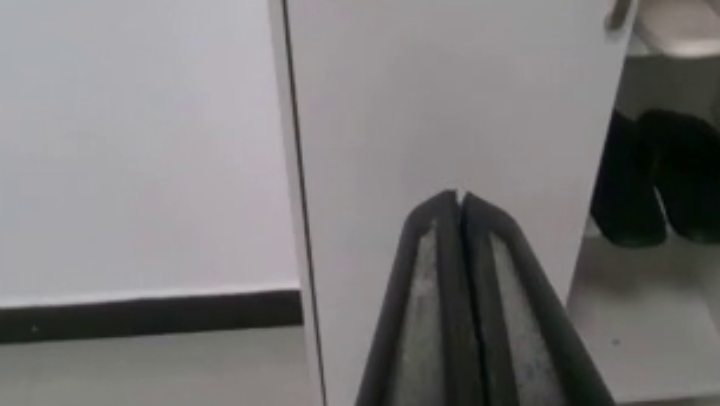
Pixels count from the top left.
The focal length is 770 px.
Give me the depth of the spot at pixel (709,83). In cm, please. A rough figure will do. I'd estimate 88 centimeters.
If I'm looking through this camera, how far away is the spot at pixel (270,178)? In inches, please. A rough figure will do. I'd say 36 inches.
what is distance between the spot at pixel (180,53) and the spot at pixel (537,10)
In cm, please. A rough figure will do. Somewhere around 43 centimeters.
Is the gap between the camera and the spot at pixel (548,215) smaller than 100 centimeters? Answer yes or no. yes
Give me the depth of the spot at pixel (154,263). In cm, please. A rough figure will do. The camera is 101 centimeters from the spot at pixel (154,263).
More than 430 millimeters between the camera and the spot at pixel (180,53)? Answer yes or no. yes
